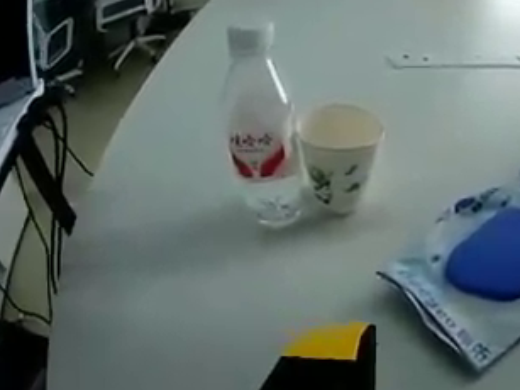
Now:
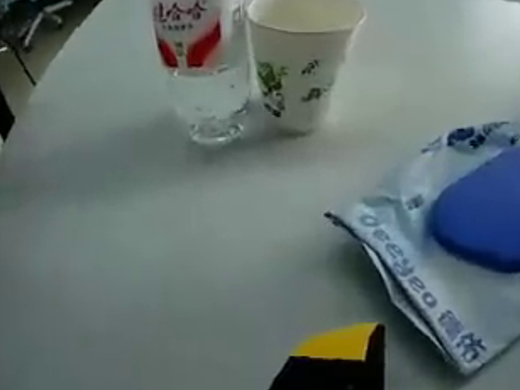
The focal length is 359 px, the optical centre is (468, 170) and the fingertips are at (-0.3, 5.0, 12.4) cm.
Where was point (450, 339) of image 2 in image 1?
[465, 347]
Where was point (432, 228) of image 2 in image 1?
[448, 275]
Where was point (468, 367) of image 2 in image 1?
[479, 365]
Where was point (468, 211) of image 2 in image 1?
[473, 260]
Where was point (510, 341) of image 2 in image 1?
[508, 346]
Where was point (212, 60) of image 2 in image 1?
[279, 171]
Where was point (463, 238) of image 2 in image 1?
[470, 280]
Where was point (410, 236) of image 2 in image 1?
[434, 282]
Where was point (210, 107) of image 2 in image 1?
[274, 199]
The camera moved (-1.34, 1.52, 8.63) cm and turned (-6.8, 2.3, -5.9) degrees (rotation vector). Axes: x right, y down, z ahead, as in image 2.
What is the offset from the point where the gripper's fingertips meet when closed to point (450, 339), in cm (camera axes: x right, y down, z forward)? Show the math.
Same point in image 1: (465, 347)
Lens distortion: too large to triangulate
Depth by eye: about 14.9 cm
Right of the camera: about -0.8 cm
Down from the camera: about 7.6 cm
Offset = (right, down, depth) - fingertips = (-0.8, 7.6, 14.9) - (-0.3, 5.0, 12.4) = (-0.5, 2.6, 2.5) cm
Would closing now pinch that exact spot? no
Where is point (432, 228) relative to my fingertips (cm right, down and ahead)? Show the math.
Same point in image 1: (448, 275)
Lens distortion: small
Corrected for the turn = (448, 275) rotated by (6.8, -2.3, 5.9) degrees = (426, 227)
Disparity in x = 426 - 432 = -6 px, too small to triangulate
Depth by eye: about 19.4 cm
Right of the camera = (x - centre x) * depth / focal length = (432 - 468) * 19.4 / 359 = -1.9 cm
Down from the camera = (y - centre y) * depth / focal length = (228 - 170) * 19.4 / 359 = 3.1 cm
Offset = (right, down, depth) - fingertips = (-1.9, 3.1, 19.4) - (-0.3, 5.0, 12.4) = (-1.6, -1.9, 7.0) cm
Would closing now pinch that exact spot? no
